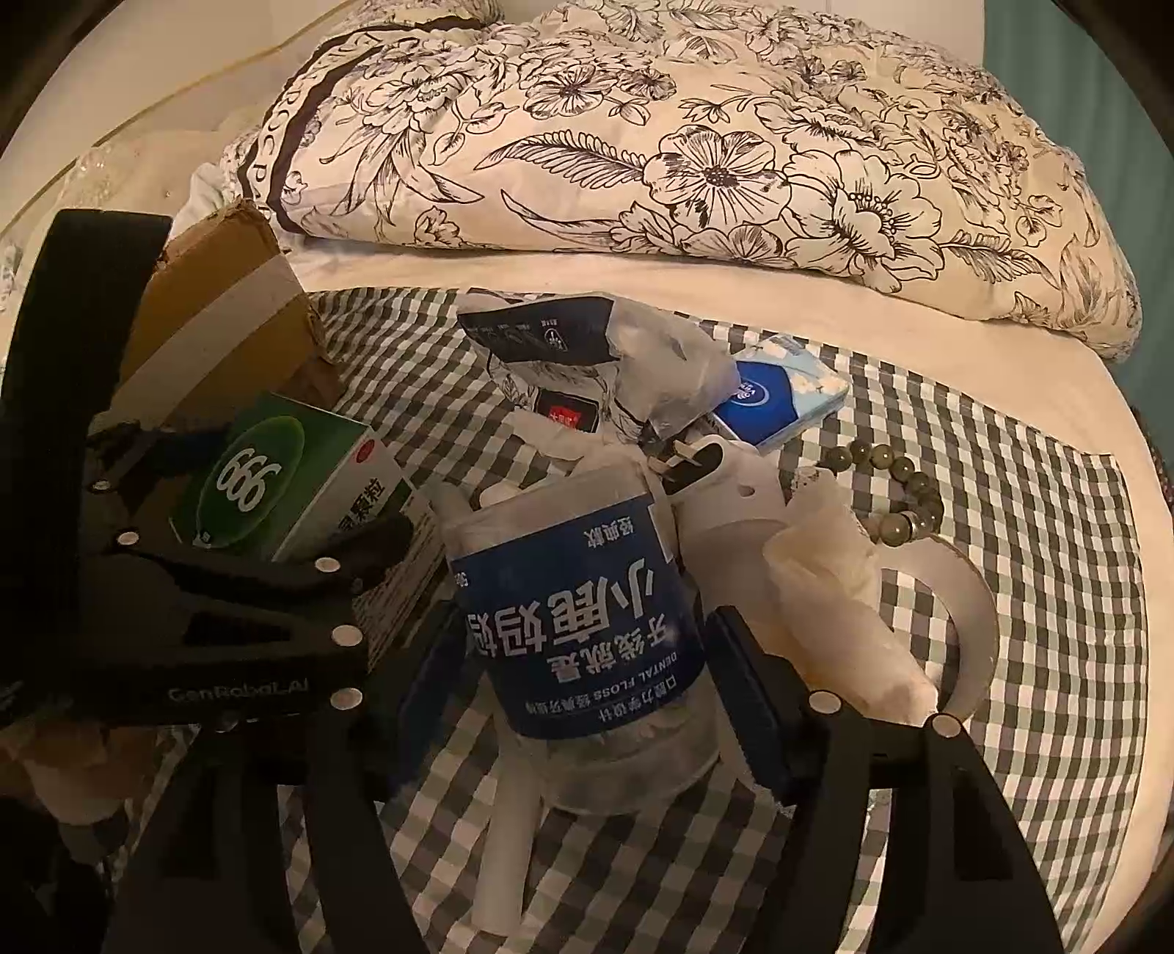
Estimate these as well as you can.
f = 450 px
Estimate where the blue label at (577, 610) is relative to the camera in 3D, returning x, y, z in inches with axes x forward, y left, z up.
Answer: [3.8, 0.1, -1.0]
